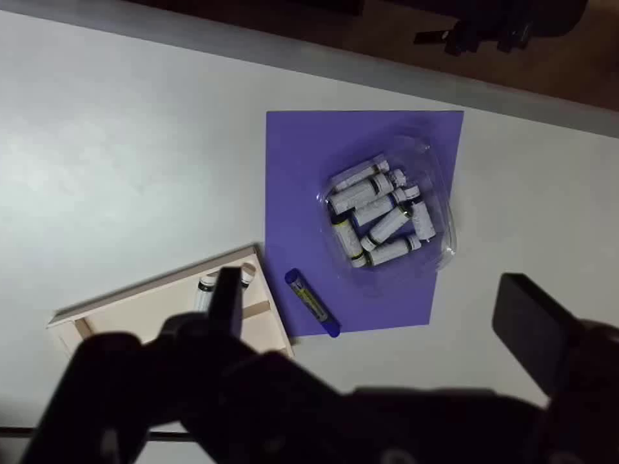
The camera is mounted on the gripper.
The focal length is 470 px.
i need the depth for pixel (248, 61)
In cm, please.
Close to 54.3 cm.
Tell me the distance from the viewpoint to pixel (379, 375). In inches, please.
Somewhere near 30.4 in.
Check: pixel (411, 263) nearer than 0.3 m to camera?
no
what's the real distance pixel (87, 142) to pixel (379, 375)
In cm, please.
Straight line: 55.3 cm.
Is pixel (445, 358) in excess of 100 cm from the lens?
no
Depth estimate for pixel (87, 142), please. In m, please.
Looks like 0.533 m.
